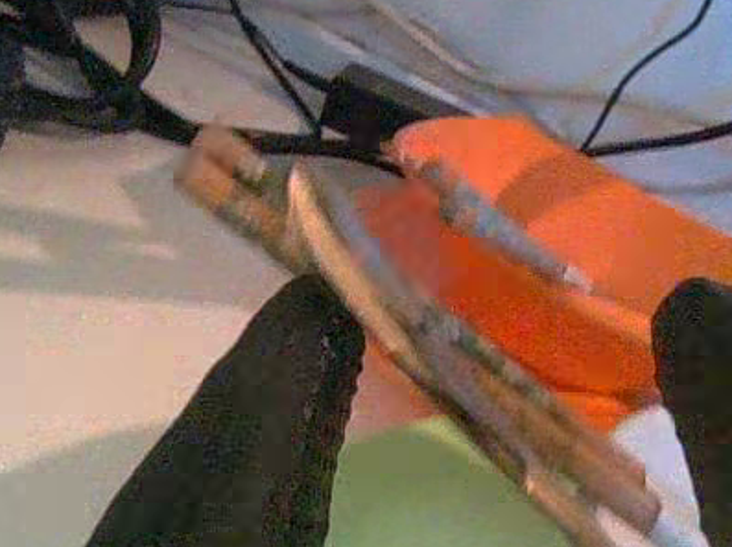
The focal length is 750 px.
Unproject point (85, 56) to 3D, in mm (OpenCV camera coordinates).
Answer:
(-130, -102, 359)

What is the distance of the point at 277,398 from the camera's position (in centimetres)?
7.4

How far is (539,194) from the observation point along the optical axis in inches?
14.51

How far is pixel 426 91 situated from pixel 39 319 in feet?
1.028

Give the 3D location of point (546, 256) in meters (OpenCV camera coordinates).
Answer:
(0.052, -0.005, 0.210)

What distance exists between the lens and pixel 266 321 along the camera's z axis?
3.52 inches

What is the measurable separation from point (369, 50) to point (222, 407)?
1.445 ft

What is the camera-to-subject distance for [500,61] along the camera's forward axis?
465 millimetres

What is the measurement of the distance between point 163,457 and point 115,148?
286 mm

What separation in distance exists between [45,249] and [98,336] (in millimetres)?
46

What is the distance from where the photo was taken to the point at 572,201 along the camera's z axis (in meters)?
0.369

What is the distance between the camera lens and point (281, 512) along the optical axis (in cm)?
6.8

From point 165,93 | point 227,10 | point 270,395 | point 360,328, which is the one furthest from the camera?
point 227,10

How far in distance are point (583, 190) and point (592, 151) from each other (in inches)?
2.39

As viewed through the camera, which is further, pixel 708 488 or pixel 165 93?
pixel 165 93

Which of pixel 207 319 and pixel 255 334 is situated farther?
pixel 207 319

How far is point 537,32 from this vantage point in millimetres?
450

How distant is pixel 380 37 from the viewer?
18.88 inches

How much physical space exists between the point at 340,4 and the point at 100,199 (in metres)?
0.253

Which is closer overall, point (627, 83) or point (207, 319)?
point (207, 319)

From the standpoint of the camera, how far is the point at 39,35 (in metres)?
0.369

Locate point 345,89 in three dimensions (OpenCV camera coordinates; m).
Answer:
(-0.012, -0.112, 0.455)

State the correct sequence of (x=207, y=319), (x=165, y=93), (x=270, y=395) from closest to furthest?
(x=270, y=395), (x=207, y=319), (x=165, y=93)
